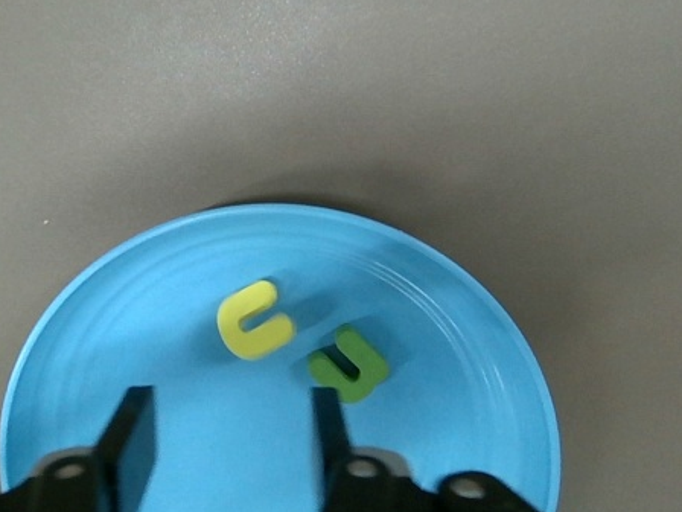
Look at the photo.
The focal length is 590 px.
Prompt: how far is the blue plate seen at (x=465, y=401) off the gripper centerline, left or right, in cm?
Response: Right: 8.2cm

